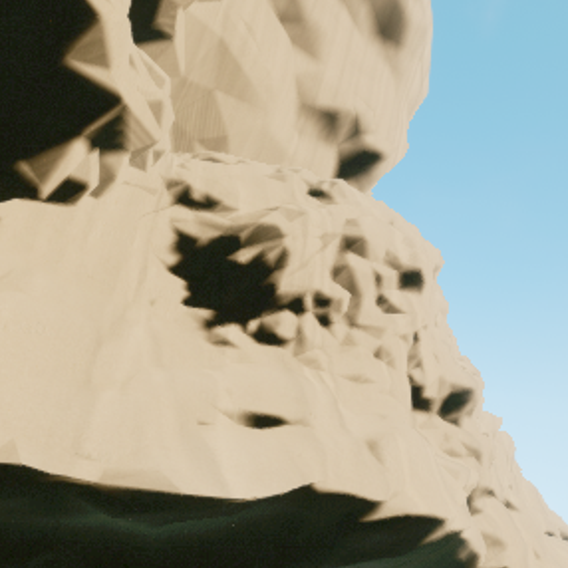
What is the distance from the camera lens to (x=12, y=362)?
247 inches

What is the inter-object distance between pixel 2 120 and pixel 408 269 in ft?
29.1

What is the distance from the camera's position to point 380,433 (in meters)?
8.97

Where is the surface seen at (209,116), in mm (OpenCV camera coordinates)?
(-2335, -5252, 19072)

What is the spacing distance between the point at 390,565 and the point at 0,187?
9.01 m

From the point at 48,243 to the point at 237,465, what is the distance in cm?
554

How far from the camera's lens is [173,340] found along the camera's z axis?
10095mm

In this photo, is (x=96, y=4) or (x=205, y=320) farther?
(x=205, y=320)

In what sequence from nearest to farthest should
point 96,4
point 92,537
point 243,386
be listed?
point 92,537
point 243,386
point 96,4

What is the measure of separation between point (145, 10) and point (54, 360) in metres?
11.1

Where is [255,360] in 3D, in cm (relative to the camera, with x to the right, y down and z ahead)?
(-51, 119, 1068)

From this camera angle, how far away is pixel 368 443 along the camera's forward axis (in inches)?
344

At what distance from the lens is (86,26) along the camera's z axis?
31.7ft

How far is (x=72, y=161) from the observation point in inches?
415

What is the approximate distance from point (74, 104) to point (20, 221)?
7.06 ft

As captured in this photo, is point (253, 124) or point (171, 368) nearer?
point (171, 368)

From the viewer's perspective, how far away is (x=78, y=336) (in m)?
7.73

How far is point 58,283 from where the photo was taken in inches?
348

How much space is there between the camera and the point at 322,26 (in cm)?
2326

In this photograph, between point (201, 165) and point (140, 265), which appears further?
point (201, 165)

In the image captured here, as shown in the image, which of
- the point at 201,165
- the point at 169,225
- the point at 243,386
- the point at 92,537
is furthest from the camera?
the point at 201,165

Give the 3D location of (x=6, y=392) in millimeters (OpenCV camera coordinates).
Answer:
(-2546, 968, 5756)

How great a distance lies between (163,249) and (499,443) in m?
17.9
